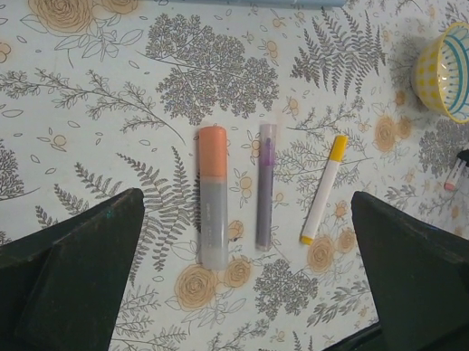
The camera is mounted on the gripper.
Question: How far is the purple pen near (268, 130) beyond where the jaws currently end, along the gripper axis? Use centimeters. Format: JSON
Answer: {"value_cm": 14.7}

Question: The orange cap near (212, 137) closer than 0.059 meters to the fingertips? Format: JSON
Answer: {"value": false}

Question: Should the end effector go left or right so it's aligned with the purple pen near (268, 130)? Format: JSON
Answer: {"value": "right"}

